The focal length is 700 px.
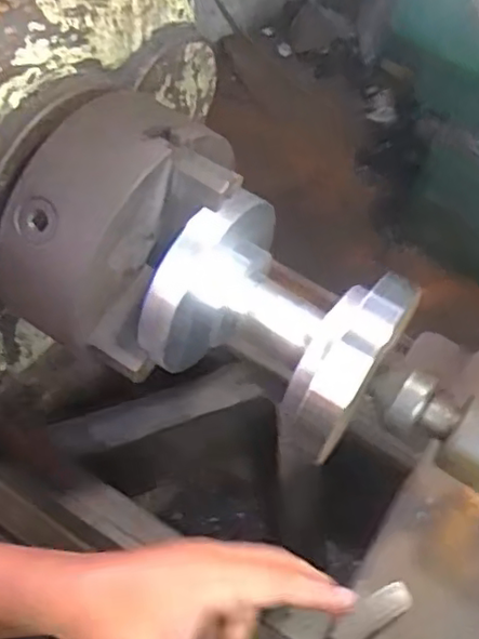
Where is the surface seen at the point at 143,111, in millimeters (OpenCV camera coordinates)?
(-81, -175, 598)

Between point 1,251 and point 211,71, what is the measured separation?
36.0 cm

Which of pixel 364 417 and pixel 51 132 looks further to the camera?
pixel 364 417

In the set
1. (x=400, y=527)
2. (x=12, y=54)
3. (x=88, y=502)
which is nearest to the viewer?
(x=12, y=54)

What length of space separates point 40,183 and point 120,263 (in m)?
0.086

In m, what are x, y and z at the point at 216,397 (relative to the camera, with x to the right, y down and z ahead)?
(-0.029, 0.102, 0.929)

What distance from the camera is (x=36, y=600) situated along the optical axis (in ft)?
1.261

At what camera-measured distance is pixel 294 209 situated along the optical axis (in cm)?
223.7

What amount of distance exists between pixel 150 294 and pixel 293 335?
12.4cm

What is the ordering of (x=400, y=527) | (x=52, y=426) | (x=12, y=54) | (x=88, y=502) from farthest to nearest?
(x=52, y=426) > (x=88, y=502) > (x=400, y=527) > (x=12, y=54)

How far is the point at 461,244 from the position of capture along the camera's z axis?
205.0cm

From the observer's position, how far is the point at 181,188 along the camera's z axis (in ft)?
1.845

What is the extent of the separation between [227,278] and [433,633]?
13.98 inches

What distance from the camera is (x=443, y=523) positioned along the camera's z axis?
2.133 feet

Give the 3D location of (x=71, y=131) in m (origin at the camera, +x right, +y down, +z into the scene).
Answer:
(-0.134, -0.151, 0.573)

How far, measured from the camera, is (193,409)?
91.8 centimetres

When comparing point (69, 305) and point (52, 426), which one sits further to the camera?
point (52, 426)

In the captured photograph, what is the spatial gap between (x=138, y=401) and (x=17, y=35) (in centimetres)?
49.1

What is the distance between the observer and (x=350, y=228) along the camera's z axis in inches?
84.49

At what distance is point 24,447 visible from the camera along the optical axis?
77.8 centimetres

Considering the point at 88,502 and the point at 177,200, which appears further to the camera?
the point at 88,502

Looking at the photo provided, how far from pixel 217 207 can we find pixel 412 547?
0.358 m

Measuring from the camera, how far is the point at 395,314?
0.531 metres
